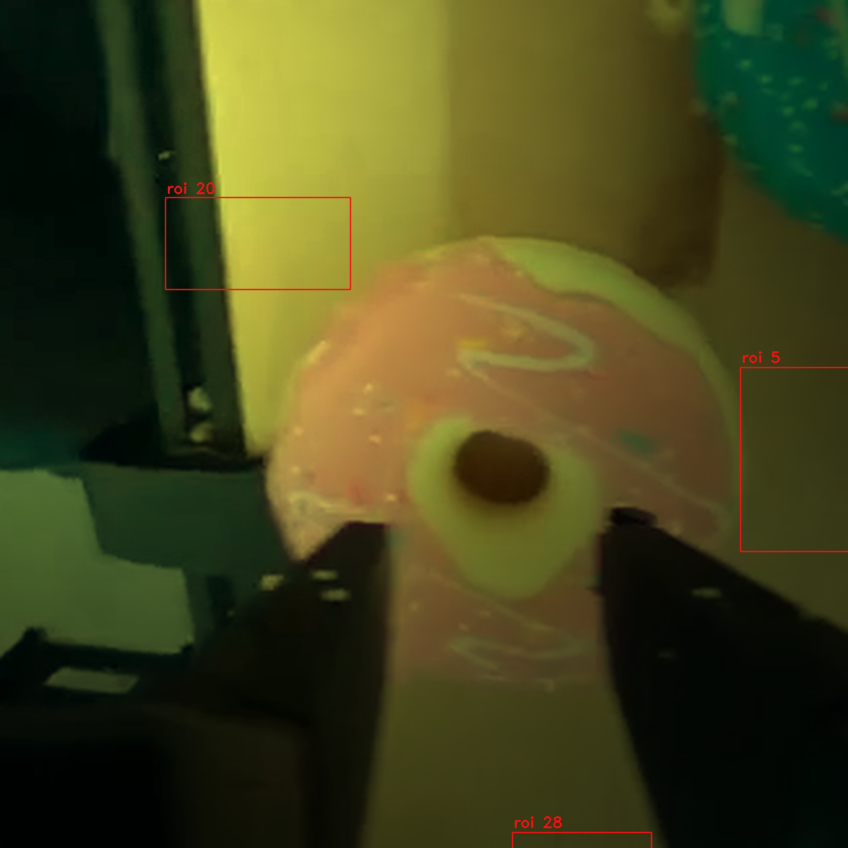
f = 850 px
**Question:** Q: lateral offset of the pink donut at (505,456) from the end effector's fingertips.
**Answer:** About 0.6 cm right, I think.

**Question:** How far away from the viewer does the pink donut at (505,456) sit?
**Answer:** Approximately 15.3 cm.

